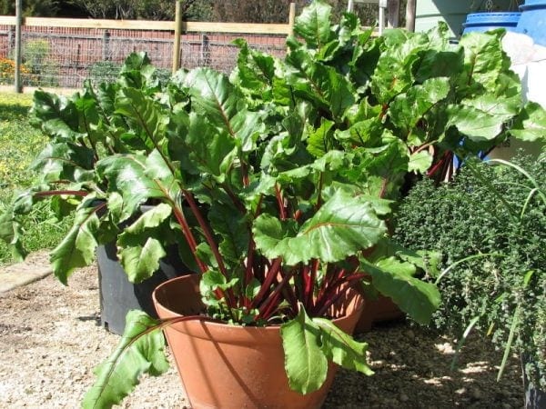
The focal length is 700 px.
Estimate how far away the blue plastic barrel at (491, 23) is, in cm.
431.2
